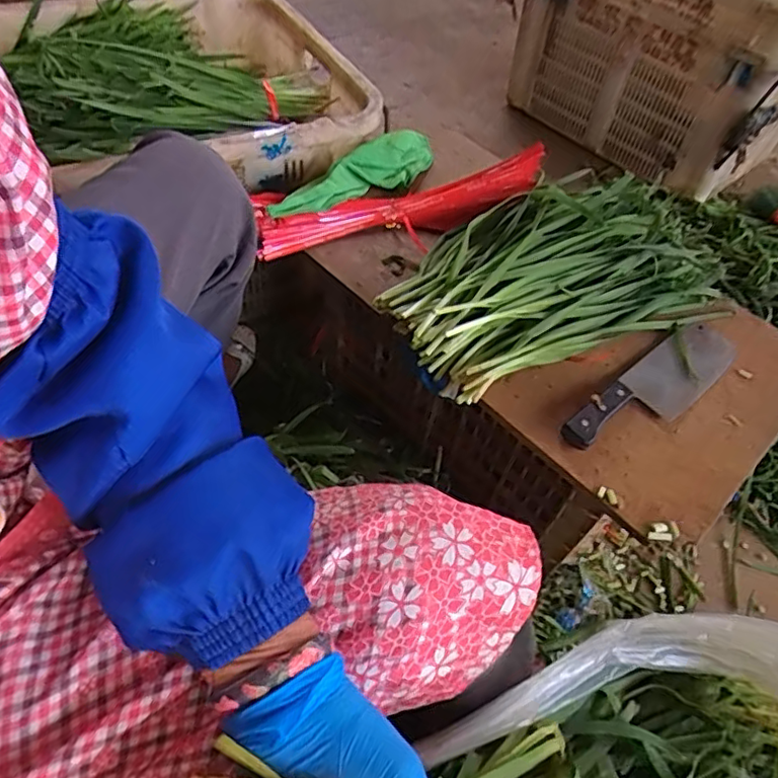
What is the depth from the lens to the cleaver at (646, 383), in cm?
63.2
